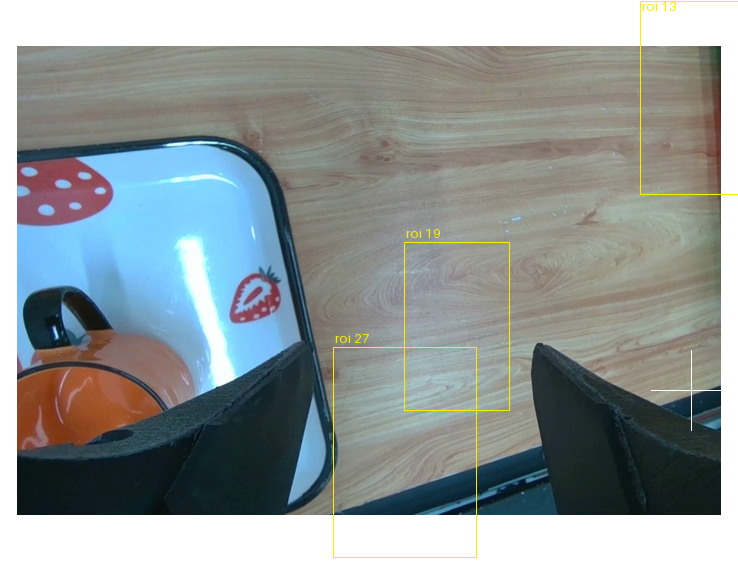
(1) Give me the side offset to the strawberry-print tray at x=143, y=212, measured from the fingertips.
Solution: Left 180 mm.
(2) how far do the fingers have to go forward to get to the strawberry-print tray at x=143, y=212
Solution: 141 mm.
